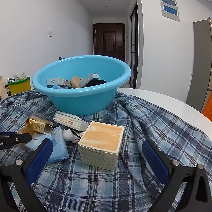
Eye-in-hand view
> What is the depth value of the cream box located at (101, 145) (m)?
About 0.140 metres from the camera.
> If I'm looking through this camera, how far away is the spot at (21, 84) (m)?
Roughly 0.433 metres.
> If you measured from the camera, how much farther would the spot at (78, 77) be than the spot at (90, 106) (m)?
Estimated 0.139 metres.
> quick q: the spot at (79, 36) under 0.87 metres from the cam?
No
